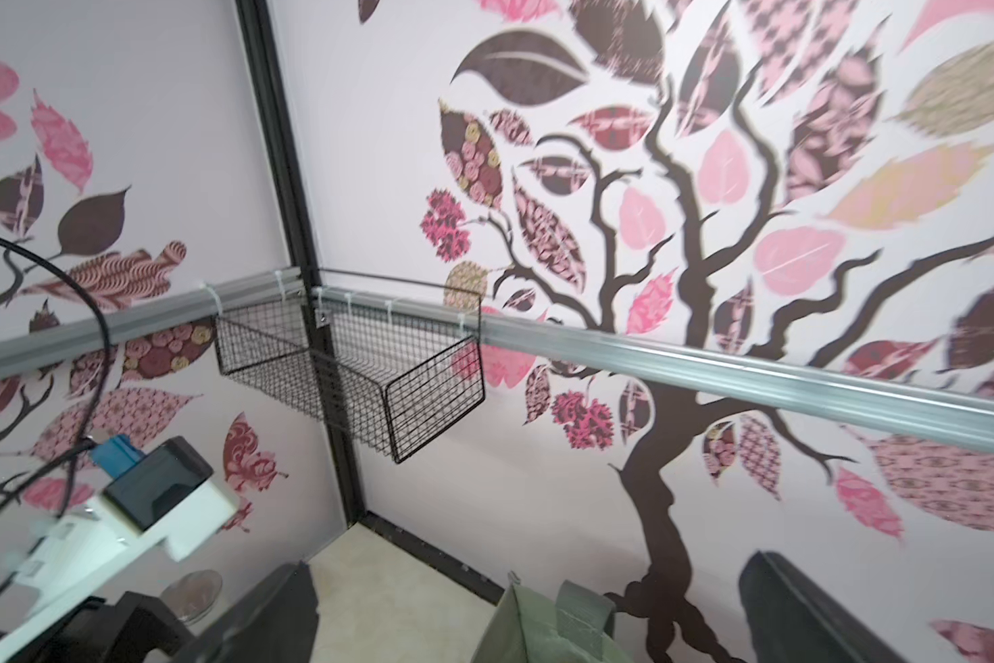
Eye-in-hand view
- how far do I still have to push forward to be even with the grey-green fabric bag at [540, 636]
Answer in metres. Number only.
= 0.161
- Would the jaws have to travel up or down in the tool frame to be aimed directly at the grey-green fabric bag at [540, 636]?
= down
